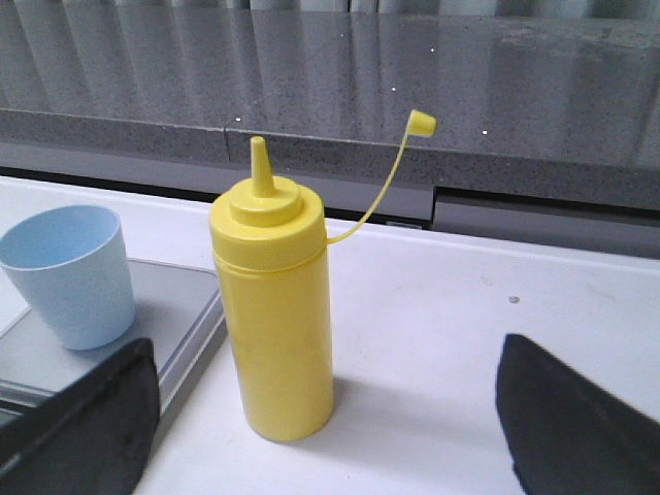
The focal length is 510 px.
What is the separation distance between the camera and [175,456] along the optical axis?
33.1 centimetres

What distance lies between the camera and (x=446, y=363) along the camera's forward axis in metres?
0.387

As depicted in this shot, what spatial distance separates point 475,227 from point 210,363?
11.85 inches

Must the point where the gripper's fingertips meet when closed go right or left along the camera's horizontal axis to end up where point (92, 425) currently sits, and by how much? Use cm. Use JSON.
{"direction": "left", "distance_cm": 4.2}

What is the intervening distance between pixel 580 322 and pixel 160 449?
33.3 centimetres

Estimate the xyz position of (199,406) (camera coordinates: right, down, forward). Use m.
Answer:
(-0.090, 0.121, 0.362)

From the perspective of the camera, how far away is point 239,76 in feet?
2.300

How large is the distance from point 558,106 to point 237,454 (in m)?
0.482

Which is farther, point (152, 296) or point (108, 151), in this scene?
point (108, 151)

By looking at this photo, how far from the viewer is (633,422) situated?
78mm

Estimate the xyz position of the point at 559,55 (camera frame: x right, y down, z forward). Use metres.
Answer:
(0.331, -0.257, 0.730)

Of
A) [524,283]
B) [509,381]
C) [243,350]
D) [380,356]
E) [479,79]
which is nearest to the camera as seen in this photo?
[509,381]

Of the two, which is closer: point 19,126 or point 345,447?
point 345,447

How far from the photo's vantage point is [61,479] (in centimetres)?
7.5

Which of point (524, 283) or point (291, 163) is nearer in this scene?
point (524, 283)

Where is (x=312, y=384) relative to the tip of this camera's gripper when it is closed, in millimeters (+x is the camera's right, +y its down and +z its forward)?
(-12, 60, 199)

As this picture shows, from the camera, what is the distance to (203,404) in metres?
0.363

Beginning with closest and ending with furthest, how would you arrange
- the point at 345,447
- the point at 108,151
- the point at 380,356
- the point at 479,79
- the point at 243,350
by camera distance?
the point at 243,350 < the point at 345,447 < the point at 380,356 < the point at 108,151 < the point at 479,79

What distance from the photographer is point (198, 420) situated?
353mm

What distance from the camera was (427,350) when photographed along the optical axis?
399 millimetres

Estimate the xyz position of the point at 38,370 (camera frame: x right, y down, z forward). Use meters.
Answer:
(-0.201, 0.094, 0.357)

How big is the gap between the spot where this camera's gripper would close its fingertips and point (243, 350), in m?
0.193

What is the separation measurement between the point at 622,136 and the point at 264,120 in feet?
1.184

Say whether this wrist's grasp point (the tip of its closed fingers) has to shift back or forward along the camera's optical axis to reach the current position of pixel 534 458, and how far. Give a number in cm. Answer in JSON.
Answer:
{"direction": "back", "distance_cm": 1.8}

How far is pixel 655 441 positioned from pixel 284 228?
0.195 m

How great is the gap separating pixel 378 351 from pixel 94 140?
42.9 cm

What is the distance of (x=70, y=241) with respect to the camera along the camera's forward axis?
0.367m
